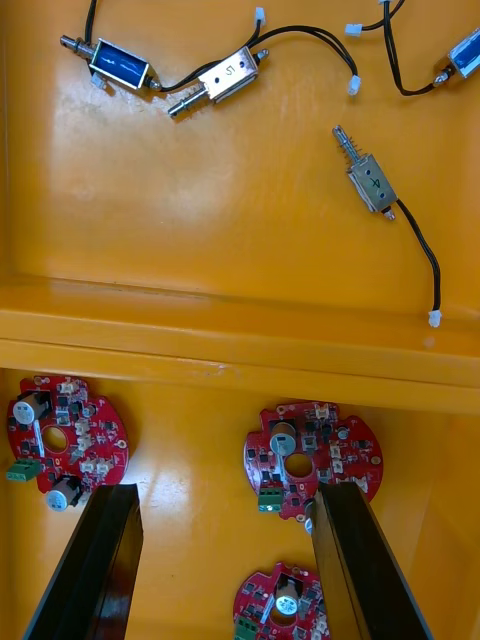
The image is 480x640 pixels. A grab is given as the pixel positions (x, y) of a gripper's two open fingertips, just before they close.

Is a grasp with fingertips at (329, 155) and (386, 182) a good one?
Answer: No

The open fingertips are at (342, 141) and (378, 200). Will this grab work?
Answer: No

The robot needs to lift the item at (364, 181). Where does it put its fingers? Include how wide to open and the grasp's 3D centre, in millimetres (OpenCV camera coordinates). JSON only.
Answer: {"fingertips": [[331, 188], [386, 148]], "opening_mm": 37, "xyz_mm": [74, -81, 225]}

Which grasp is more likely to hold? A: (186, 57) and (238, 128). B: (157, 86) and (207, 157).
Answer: A

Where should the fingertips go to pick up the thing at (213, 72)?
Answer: [[193, 62], [229, 122]]

